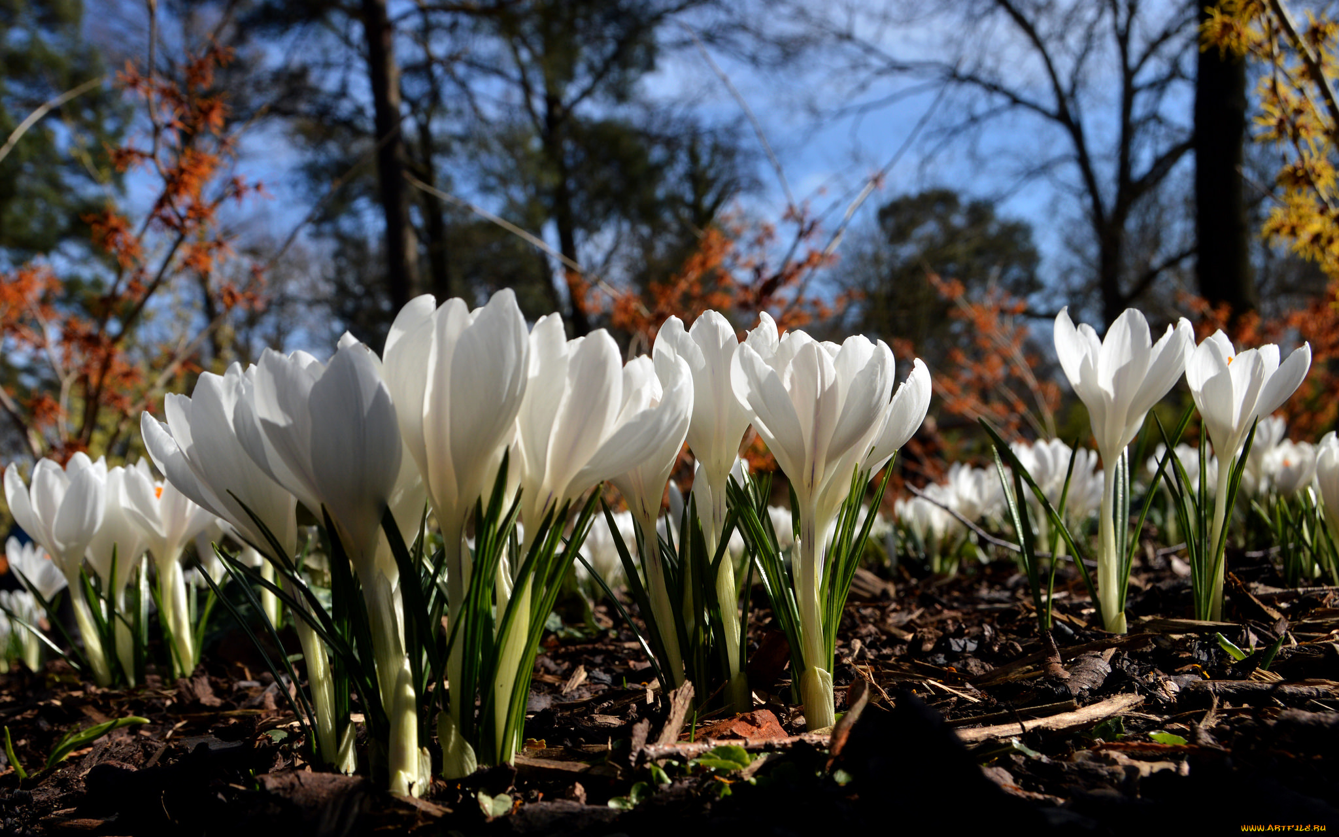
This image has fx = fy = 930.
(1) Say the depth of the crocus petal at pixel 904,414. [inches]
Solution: Approx. 8.6in.
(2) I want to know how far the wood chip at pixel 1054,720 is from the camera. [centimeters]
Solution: Approx. 21.5cm.
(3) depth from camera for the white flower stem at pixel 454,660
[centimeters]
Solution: Approx. 19.2cm.
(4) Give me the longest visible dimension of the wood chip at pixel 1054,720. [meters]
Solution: Approx. 0.043m.
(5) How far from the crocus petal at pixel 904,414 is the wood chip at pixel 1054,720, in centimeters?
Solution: Approx. 7.9cm.
